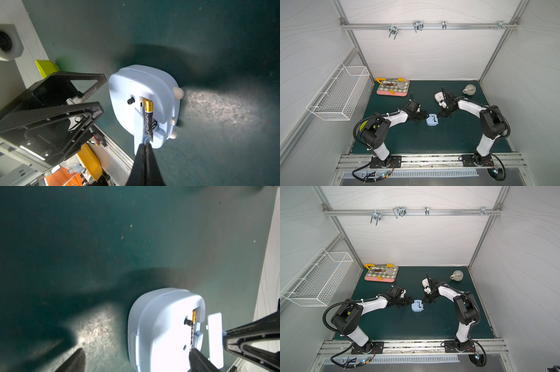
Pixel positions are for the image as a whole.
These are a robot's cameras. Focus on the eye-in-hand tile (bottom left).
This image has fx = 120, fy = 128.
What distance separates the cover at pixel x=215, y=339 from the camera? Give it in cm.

13

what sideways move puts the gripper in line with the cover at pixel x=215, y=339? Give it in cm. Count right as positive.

8

